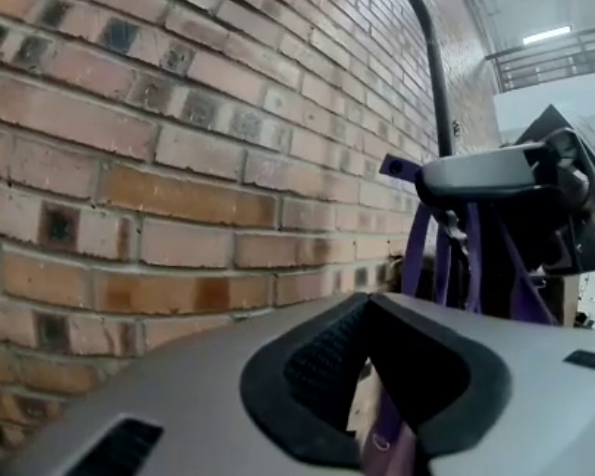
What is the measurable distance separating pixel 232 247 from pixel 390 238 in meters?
0.386

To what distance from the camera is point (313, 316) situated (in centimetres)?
9.8

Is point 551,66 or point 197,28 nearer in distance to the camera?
point 197,28

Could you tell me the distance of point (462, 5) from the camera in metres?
1.325

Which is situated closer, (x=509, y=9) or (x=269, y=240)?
(x=269, y=240)

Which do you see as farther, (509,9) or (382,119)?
(509,9)

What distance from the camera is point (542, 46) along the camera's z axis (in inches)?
48.59

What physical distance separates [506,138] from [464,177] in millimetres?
3882

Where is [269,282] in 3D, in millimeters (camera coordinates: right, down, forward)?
(-45, 71, 370)

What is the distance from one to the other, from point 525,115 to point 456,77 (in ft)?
8.000

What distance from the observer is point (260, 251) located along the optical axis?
35.7 cm

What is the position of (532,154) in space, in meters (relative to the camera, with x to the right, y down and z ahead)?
(0.155, -0.048, 0.087)

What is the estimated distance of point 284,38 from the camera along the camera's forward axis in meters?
0.321

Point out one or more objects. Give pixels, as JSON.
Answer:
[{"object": "narrow purple strap", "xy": [395, 462]}]

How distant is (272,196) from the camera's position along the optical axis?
358 mm

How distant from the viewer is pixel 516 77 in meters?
1.776

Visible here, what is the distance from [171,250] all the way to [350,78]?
1.605 ft

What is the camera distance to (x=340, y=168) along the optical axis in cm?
43.0
